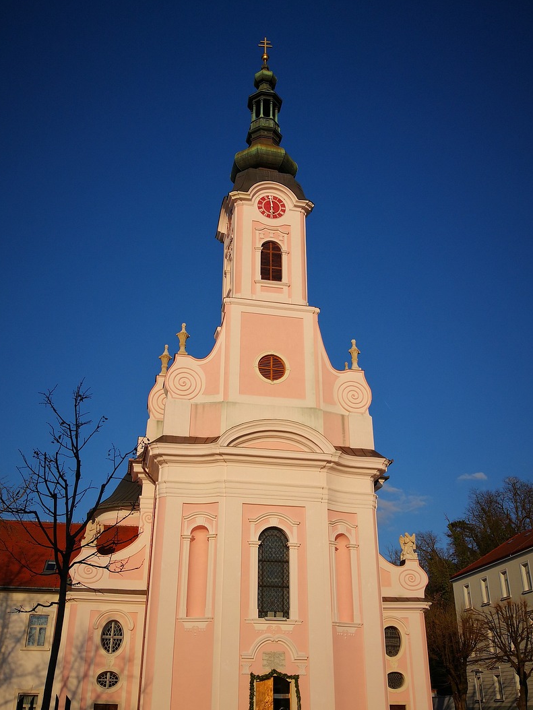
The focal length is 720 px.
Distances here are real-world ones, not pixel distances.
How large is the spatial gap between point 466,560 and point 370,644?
34.9m

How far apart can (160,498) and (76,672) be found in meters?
6.07

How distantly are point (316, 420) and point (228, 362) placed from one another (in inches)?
153

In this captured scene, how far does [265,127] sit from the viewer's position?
34.7 meters

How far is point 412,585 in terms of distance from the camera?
26.5 meters

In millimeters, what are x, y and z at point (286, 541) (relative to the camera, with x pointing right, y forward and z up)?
(653, 24114, -6271)

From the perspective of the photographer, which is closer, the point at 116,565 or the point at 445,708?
the point at 116,565

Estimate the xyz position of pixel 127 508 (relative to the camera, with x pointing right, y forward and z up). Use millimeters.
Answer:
(-6051, 31299, -6682)

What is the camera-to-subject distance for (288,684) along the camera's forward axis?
72.1 ft

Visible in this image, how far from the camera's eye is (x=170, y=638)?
2205 centimetres

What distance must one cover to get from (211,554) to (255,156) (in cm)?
1819

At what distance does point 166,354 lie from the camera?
30373 millimetres

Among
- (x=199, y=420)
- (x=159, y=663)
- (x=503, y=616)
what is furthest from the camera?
(x=503, y=616)

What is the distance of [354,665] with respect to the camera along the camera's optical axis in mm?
22960

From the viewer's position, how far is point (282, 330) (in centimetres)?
2785

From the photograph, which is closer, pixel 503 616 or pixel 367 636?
pixel 367 636

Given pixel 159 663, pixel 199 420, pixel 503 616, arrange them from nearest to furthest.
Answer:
pixel 159 663, pixel 199 420, pixel 503 616

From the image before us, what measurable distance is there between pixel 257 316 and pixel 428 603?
1249 centimetres

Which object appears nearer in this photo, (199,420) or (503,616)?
(199,420)

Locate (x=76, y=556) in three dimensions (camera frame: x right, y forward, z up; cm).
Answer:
(-646, 2437, -686)

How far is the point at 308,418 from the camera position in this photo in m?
26.0

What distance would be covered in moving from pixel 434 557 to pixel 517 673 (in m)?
23.9

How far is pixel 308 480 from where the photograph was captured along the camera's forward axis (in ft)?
81.4
